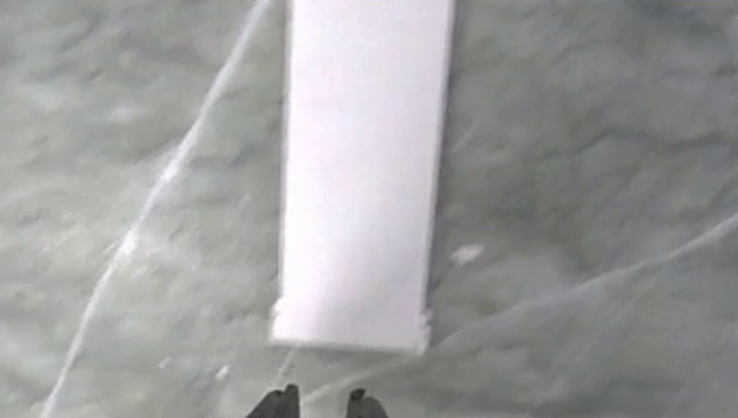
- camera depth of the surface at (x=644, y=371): 6.4 inches
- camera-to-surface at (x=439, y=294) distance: 6.3 inches
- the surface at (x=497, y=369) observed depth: 6.4 inches
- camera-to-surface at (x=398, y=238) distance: 6.1 inches
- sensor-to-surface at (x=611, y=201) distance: 6.0 inches
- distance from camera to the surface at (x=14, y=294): 6.3 inches
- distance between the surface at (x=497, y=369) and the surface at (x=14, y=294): 3.4 inches
